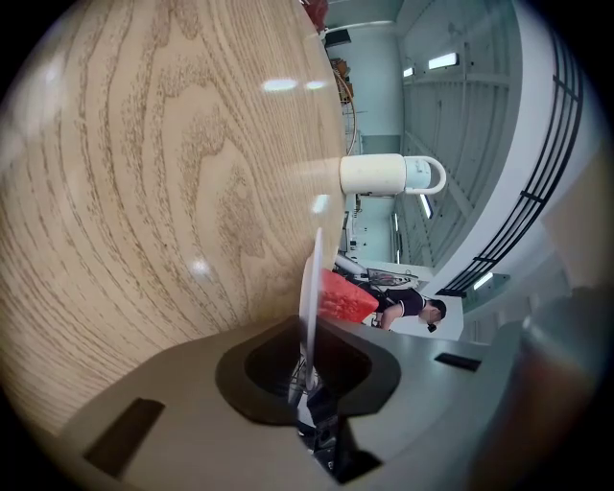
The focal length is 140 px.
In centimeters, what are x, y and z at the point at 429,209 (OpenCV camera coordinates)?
(280.1, -80.0, 261.6)

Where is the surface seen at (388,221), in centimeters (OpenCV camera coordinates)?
(253.8, -73.3, 402.0)

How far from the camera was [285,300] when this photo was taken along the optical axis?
0.400 ft

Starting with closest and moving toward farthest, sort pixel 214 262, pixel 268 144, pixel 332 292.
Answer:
pixel 214 262, pixel 268 144, pixel 332 292

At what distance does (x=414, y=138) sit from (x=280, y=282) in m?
5.703

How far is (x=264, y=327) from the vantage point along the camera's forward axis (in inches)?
3.19

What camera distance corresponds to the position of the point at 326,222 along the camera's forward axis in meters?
0.210

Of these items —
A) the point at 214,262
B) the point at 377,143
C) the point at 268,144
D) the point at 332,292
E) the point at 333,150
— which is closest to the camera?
the point at 214,262

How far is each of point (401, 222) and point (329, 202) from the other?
469.6 cm

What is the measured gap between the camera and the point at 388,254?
153.24 inches

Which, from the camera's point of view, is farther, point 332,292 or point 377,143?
point 377,143

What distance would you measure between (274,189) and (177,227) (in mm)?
67

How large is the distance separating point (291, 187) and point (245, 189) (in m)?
0.050

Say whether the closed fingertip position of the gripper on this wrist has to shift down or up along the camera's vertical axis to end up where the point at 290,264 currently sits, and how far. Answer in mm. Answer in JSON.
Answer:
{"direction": "up", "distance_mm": 37}

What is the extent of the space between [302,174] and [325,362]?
0.154 metres

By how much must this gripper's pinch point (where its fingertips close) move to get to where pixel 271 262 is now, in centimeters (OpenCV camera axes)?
(-3.1, -4.1, -0.9)

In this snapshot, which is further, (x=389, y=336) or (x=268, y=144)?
(x=268, y=144)

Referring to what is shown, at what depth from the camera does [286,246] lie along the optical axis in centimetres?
11.7

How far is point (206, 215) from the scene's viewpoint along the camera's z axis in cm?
5.5

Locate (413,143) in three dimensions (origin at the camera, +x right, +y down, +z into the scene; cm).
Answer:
(344.8, -324.4, 339.8)

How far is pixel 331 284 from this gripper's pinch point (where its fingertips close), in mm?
34

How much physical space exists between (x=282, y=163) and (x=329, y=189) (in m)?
0.126

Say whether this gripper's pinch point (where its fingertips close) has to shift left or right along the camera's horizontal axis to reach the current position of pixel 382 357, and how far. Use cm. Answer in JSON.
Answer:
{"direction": "right", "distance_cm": 2.6}

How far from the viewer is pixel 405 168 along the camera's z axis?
0.708ft

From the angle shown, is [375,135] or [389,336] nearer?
[389,336]

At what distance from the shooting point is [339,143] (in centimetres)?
25.5

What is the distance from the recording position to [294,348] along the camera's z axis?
3.54 inches
